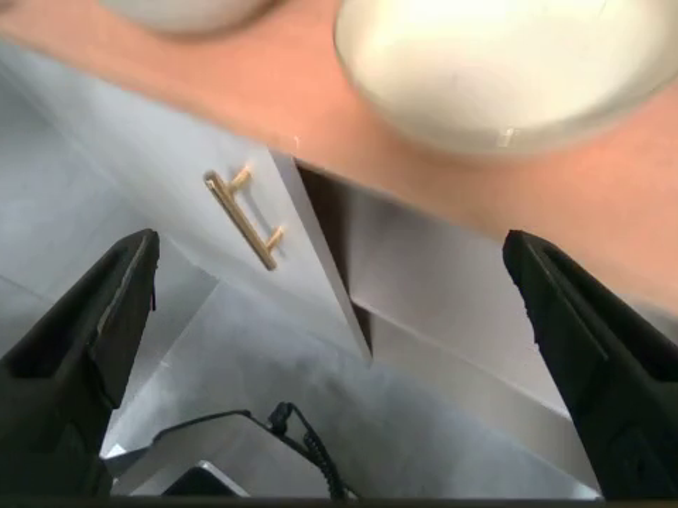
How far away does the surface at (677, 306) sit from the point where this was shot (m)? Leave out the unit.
0.167
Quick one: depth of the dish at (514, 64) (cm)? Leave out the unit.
21.2
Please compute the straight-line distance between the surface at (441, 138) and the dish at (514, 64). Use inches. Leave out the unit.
2.2
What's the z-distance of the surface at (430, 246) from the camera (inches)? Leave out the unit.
22.8
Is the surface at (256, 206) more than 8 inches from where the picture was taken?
yes
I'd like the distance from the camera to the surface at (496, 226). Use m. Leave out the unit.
0.191
